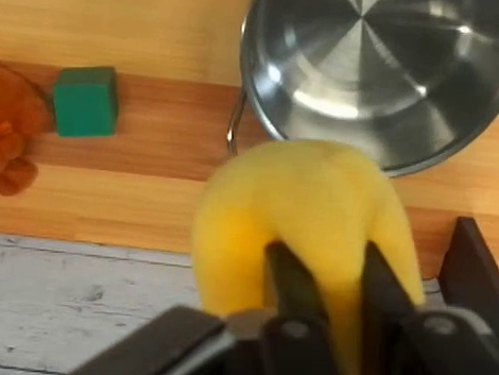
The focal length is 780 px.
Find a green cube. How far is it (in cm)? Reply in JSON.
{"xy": [85, 86], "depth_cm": 40.8}
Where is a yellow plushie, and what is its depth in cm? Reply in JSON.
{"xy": [302, 192], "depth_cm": 16.8}
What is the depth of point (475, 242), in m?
0.448
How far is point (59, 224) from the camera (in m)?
0.480
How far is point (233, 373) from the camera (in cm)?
12.2
